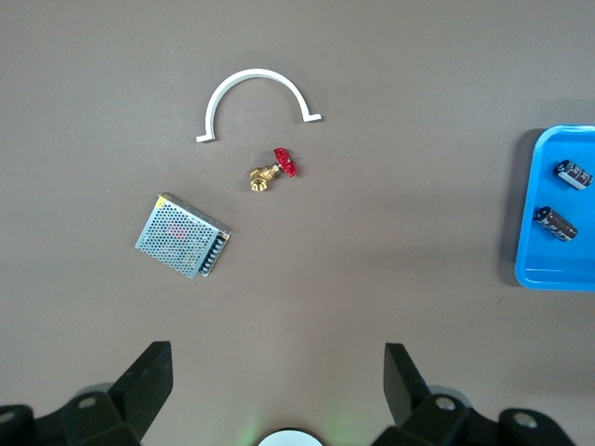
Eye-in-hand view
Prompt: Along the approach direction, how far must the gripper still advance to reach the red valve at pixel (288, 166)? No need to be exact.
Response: Still 40 cm.

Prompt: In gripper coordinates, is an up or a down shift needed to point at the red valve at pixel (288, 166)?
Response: It's up.

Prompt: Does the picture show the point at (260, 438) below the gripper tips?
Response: Yes.

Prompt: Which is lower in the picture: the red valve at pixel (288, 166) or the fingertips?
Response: In the picture, the fingertips appear lower than the red valve at pixel (288, 166).

